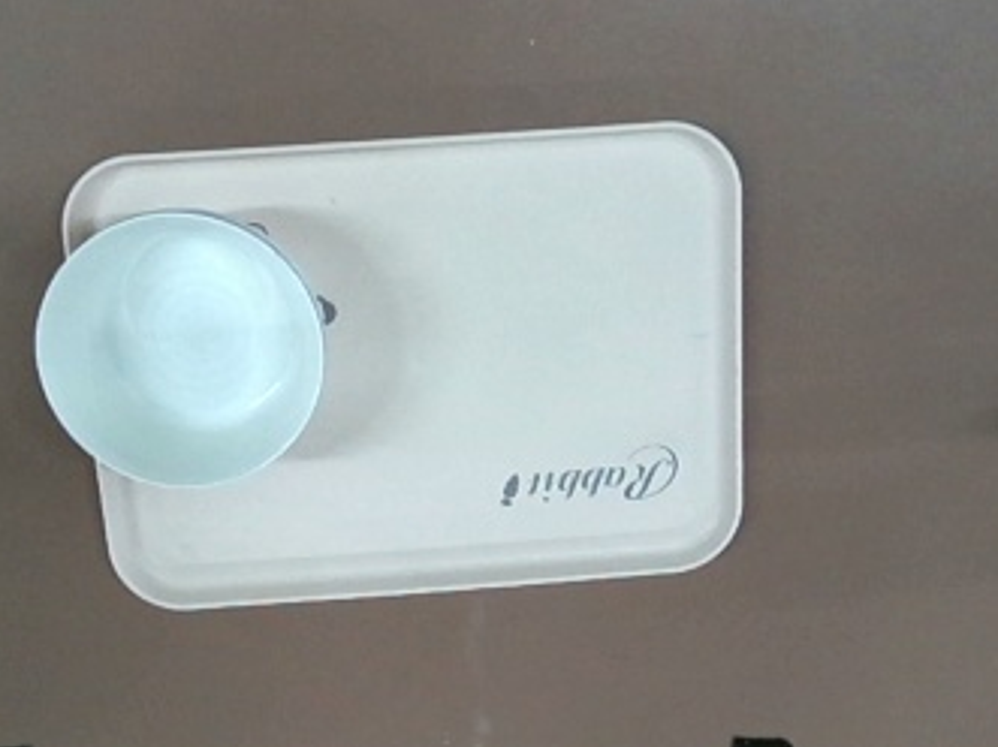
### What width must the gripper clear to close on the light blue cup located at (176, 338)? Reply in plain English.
About 11.7 cm.

